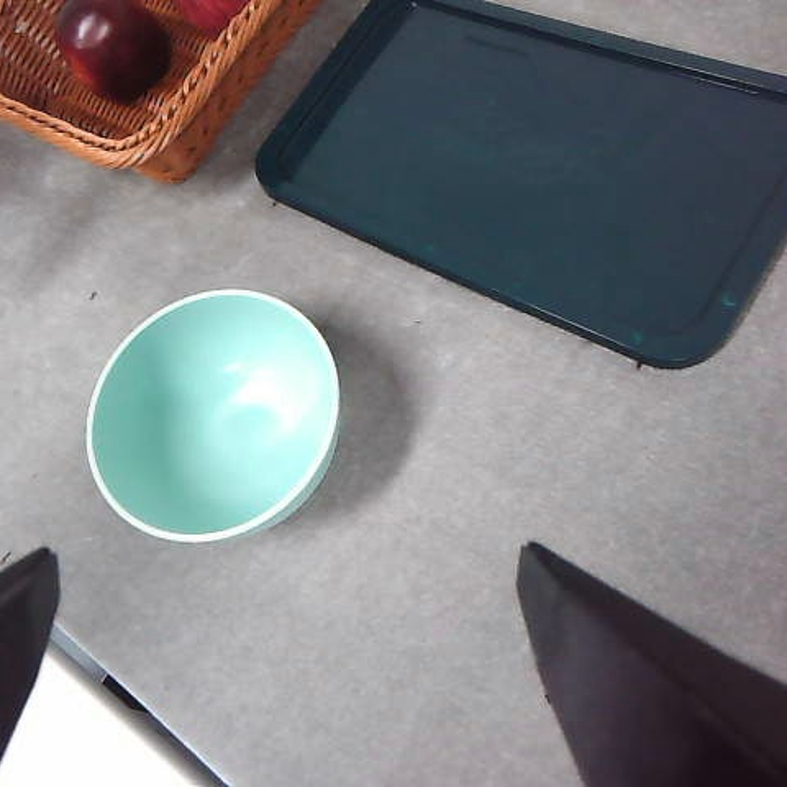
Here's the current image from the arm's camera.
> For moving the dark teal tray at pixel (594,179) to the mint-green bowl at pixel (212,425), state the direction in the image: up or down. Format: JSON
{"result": "down"}
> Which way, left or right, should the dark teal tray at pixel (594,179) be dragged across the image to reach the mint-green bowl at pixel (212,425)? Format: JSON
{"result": "left"}
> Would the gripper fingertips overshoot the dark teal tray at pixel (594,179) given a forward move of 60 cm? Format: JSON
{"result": true}
